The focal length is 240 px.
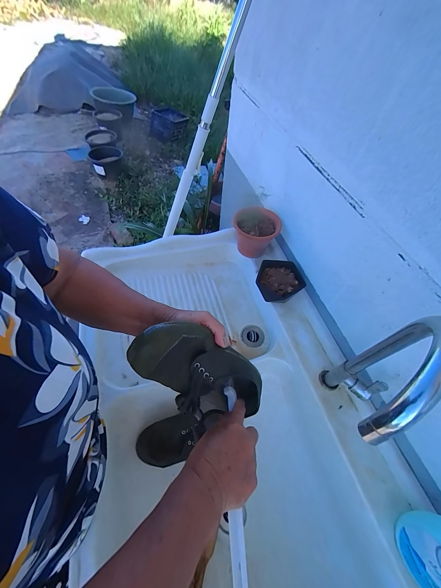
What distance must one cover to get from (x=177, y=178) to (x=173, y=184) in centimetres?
9.6

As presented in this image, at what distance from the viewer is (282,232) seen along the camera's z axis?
27.44 inches

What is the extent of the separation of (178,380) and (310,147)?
544mm

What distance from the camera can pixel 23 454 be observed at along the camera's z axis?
188 millimetres

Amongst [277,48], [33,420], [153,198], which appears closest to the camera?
[33,420]

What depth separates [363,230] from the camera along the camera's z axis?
0.438 metres

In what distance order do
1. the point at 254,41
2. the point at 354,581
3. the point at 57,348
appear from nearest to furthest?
the point at 57,348 < the point at 354,581 < the point at 254,41

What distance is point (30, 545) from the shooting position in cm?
18.1

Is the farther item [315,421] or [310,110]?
[315,421]

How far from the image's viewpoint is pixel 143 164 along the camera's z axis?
248.7cm

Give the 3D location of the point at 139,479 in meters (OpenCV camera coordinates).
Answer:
(-0.179, 0.407, 0.524)

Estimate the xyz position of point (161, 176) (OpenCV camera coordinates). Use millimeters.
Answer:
(-607, -1199, 2391)

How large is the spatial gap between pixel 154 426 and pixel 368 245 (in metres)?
0.595

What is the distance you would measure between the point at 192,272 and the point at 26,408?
0.602 m

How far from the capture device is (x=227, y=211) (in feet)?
4.065

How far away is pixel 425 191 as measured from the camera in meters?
0.327

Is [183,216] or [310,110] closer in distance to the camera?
[310,110]

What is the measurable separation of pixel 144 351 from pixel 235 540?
240 mm

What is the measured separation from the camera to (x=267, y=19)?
1.832ft

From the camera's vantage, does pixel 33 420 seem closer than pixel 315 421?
Yes

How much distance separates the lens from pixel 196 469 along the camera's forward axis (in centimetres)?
26.7

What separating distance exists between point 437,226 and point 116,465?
0.730 m

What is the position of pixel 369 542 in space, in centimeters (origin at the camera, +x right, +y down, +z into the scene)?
(29.8, 50.1, 50.1)
